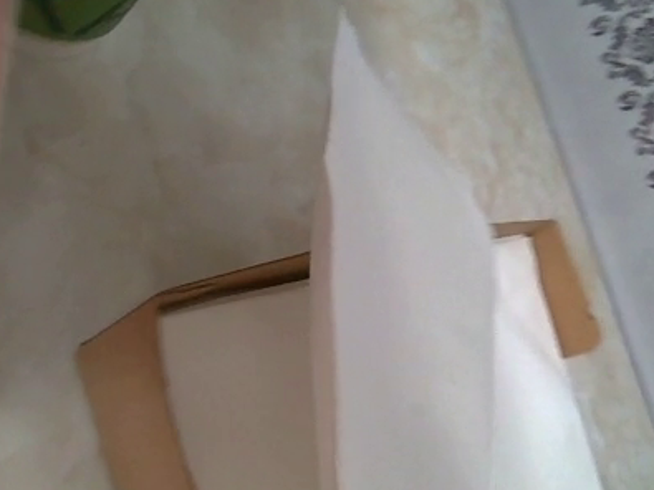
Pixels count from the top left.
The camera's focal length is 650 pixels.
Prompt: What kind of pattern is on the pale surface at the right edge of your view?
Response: It has a dark, curly scroll-like pattern.

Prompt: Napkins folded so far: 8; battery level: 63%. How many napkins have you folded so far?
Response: You have folded 8 napkins so far.

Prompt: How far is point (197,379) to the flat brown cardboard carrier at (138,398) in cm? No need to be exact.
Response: 2 centimetres

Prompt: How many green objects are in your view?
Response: There is one green object, partly visible in the top left corner.

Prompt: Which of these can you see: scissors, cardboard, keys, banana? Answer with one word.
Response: Cardboard

